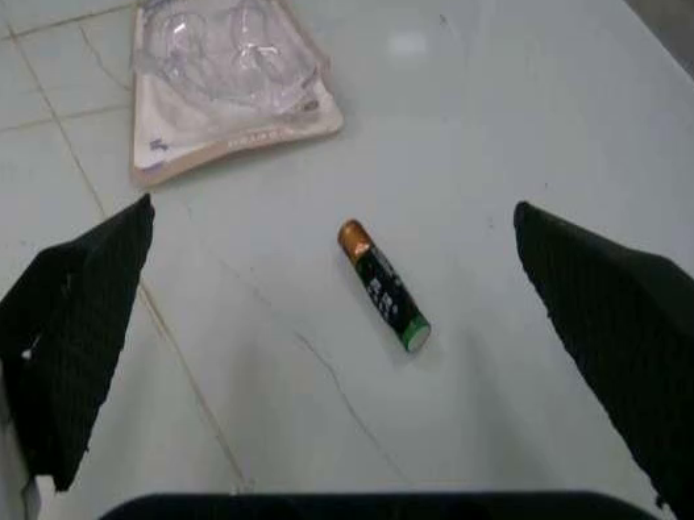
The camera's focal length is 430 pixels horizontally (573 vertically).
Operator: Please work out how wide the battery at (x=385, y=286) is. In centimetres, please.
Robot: 1.0 cm
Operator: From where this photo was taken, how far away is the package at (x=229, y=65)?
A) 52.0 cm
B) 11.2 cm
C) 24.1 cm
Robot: C
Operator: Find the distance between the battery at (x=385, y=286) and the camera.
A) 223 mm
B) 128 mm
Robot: B
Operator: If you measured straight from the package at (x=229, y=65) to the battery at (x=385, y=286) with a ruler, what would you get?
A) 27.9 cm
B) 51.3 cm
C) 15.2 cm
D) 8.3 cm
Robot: C
